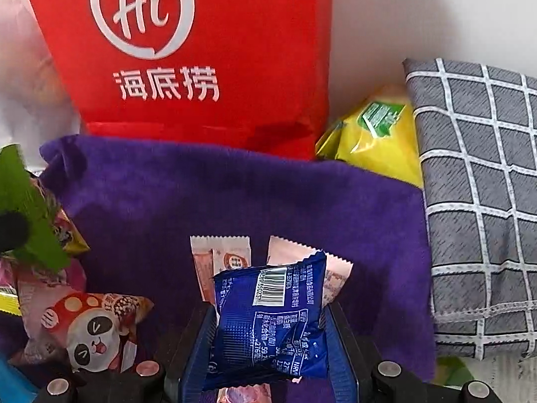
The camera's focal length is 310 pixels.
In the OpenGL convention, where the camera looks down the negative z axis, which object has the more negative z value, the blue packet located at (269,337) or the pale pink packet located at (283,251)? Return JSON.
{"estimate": "the pale pink packet"}
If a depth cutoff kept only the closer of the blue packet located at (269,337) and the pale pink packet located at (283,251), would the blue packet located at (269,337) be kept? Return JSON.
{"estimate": "yes"}
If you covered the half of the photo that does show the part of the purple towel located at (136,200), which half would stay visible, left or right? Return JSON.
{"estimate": "right"}
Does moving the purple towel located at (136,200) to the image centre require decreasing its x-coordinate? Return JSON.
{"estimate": "no"}
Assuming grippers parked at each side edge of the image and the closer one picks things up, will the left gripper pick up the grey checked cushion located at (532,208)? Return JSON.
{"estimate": "no"}
